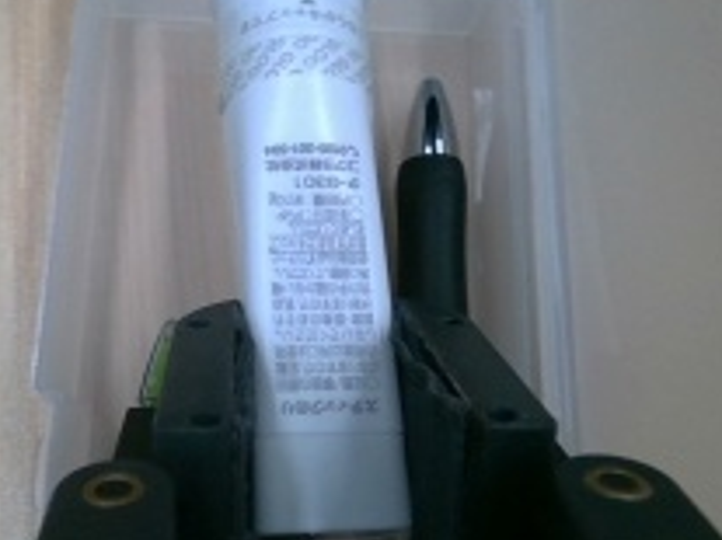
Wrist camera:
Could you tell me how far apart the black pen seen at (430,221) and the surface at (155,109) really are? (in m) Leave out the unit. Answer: 0.053
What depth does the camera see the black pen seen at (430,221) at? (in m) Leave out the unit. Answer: 0.127
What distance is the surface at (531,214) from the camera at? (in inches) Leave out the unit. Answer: 5.5
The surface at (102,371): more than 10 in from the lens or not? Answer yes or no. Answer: No
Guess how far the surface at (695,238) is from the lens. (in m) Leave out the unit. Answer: 0.144
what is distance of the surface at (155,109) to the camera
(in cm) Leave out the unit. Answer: 13.5
